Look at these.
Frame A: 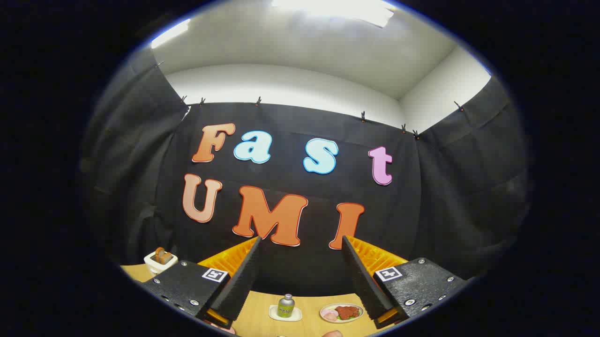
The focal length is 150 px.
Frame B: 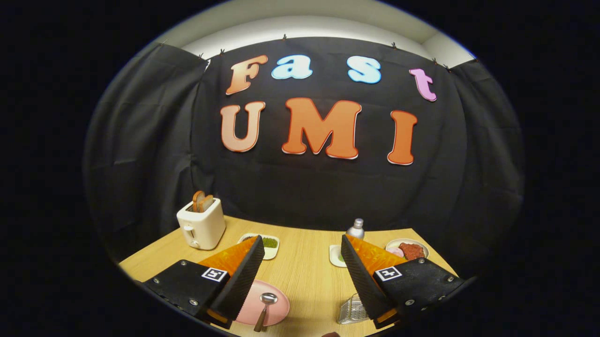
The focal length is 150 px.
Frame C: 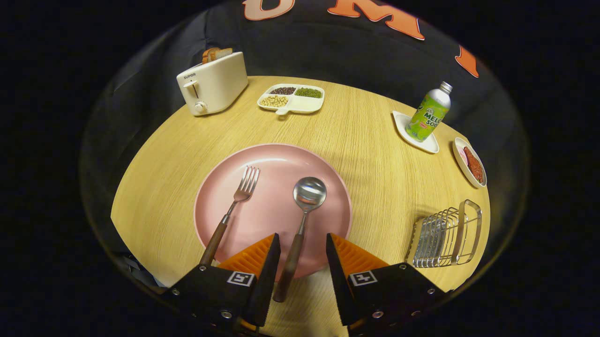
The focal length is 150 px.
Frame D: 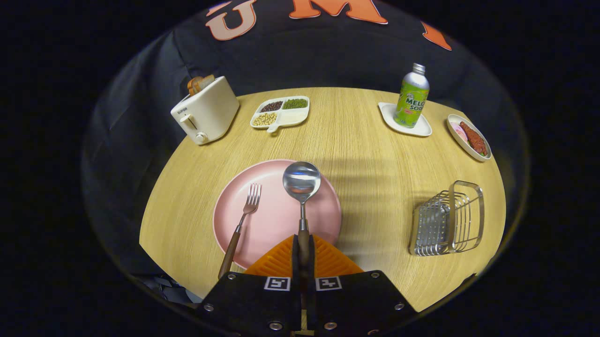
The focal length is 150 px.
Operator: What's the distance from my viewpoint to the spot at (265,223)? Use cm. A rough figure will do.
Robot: 23 centimeters from the camera.
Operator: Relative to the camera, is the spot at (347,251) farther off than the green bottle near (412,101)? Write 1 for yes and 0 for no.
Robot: 0
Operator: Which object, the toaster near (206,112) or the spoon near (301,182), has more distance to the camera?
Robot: My answer is the toaster.
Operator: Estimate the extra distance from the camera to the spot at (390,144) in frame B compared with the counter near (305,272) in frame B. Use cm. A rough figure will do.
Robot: 22 centimeters farther.
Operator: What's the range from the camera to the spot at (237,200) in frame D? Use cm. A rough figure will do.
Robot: It's 26 centimeters away.
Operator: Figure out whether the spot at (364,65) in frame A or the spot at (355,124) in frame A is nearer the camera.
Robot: The spot at (355,124) in frame A, by the look of it.
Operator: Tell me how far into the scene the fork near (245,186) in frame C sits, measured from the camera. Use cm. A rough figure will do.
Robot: The depth is 22 centimeters.
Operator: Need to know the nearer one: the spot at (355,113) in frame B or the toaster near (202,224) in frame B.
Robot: The toaster near (202,224) in frame B sits closer.
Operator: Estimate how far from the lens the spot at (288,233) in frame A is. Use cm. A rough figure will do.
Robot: Close to 69 centimeters.
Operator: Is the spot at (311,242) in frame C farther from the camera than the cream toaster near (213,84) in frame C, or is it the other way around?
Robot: Looks like the cream toaster near (213,84) in frame C.
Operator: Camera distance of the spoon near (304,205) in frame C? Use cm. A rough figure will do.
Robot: Looks like 20 centimeters.
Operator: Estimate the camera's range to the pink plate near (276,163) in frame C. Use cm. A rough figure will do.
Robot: The depth is 24 centimeters.
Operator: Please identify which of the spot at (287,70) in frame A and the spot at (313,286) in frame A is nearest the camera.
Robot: The spot at (313,286) in frame A is closer to the camera.
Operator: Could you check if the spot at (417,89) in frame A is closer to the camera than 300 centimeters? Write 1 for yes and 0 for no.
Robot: 1
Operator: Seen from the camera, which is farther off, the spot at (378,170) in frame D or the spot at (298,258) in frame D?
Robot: The spot at (378,170) in frame D sits farther back.
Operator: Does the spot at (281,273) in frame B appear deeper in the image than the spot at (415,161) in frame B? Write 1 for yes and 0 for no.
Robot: 0
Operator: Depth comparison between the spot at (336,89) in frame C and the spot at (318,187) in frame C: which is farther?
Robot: Probably the spot at (336,89) in frame C.
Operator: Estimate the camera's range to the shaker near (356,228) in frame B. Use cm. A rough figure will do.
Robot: The camera is 41 centimeters from the shaker near (356,228) in frame B.
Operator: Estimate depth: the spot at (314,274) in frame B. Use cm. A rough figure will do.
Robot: Its depth is about 39 centimeters.
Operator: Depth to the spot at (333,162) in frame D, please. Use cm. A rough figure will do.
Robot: I'd estimate 29 centimeters.
